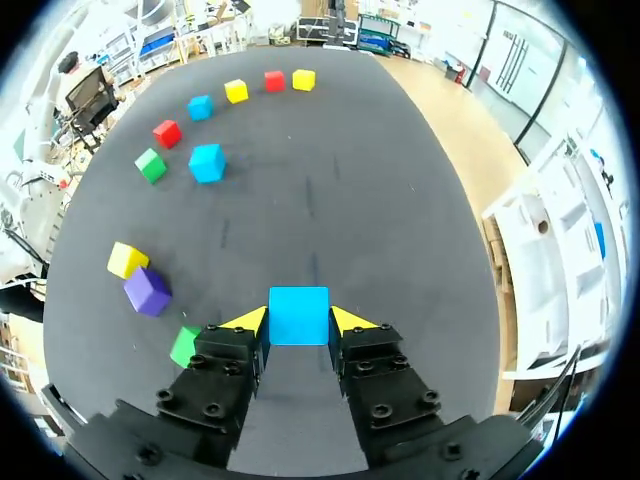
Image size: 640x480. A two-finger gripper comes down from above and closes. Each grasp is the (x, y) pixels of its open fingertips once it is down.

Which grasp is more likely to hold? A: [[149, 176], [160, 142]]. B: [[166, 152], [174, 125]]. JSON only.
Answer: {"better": "B", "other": "finger_hits_object"}

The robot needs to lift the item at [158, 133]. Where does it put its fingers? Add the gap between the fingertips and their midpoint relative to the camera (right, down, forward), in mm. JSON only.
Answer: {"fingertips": [[159, 150], [184, 128]], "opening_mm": 53, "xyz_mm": [-200, -140, 245]}

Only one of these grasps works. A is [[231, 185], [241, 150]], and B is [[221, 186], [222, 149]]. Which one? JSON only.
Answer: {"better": "B", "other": "misses"}

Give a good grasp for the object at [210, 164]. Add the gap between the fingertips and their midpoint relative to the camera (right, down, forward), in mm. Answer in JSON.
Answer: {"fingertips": [[182, 178], [239, 166]], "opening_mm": 71, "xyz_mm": [-109, -69, 214]}

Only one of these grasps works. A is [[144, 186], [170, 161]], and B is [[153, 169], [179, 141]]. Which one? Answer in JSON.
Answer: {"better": "A", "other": "finger_hits_object"}

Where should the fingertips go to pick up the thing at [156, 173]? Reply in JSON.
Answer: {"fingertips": [[141, 182], [165, 157]]}

